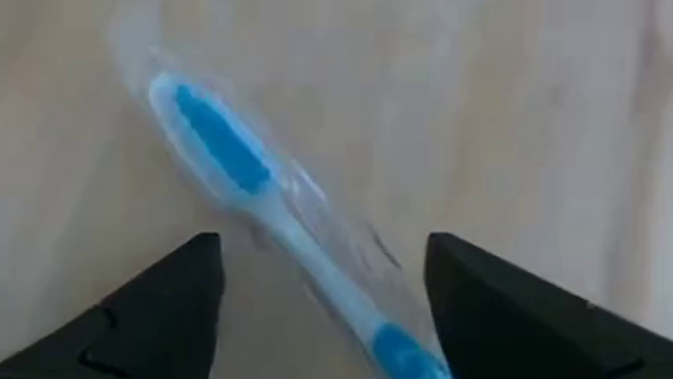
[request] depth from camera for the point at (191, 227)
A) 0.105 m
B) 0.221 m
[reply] A
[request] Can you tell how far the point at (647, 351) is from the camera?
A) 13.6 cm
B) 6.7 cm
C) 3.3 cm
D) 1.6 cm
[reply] B
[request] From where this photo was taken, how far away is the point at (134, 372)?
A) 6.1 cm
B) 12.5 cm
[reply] A
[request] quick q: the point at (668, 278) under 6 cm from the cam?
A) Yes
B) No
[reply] B
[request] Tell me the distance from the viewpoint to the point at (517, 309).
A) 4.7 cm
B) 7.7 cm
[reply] B
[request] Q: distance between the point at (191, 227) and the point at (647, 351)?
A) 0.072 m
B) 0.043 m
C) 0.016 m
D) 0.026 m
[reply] A
